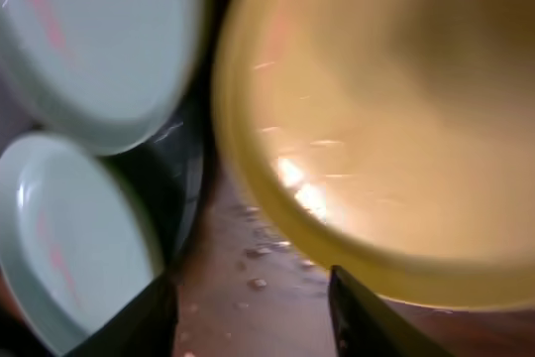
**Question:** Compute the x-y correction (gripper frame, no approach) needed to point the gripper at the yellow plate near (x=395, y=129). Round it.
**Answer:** right: 7 cm, up: 3 cm

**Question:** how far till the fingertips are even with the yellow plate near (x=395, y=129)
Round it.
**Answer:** 7 cm

